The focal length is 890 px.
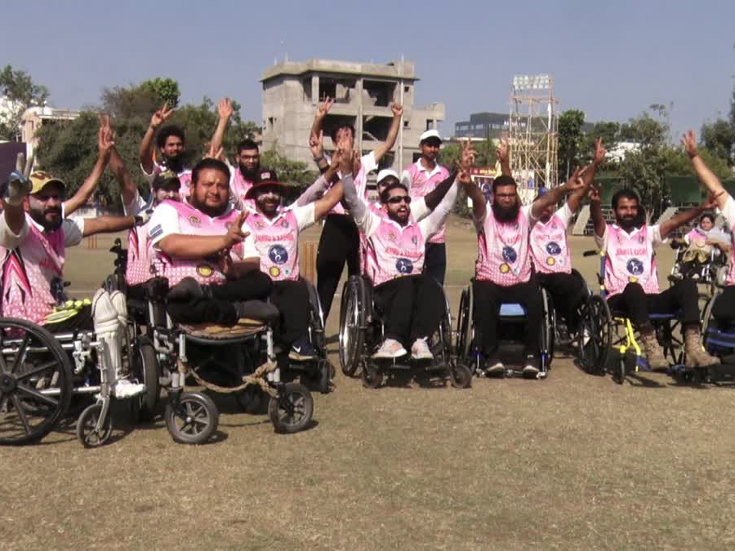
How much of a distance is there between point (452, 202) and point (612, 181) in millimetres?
35385

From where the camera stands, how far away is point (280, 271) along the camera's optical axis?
619cm

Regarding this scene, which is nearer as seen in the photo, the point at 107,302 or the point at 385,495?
the point at 385,495

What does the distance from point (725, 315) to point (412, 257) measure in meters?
2.29

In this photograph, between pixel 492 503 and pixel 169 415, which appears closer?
pixel 492 503

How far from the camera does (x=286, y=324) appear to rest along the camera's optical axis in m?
5.83

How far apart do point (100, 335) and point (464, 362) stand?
9.93ft

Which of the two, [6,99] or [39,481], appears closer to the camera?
[39,481]

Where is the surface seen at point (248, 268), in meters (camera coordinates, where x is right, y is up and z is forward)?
(-0.70, 0.04, 5.21)

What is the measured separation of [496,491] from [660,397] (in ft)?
8.07

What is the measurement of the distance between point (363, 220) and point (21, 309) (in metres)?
2.51

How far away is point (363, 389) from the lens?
6.26 metres

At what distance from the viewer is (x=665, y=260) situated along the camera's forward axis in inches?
800

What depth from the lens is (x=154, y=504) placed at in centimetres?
386

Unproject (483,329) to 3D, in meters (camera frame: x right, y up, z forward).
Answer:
(0.86, -0.40, 6.65)

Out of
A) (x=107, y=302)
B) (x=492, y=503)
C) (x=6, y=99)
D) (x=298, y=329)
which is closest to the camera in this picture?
(x=492, y=503)

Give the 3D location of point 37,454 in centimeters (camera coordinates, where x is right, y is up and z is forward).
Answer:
(-169, -92, 455)

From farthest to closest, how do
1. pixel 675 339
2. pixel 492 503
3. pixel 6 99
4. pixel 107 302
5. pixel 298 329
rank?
pixel 6 99
pixel 675 339
pixel 298 329
pixel 107 302
pixel 492 503

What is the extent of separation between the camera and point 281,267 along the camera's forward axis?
620cm

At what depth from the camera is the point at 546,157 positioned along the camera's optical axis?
53.3 meters

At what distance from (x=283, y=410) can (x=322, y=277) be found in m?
2.37

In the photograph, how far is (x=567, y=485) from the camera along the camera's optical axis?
4198mm

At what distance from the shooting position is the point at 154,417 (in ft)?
17.4
